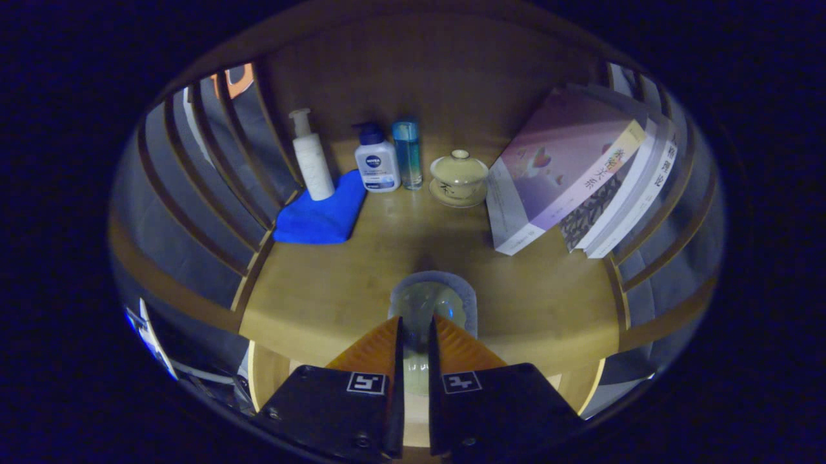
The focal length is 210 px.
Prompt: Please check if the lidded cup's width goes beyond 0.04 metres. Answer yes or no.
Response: Yes

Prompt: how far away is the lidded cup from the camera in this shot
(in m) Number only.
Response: 0.262

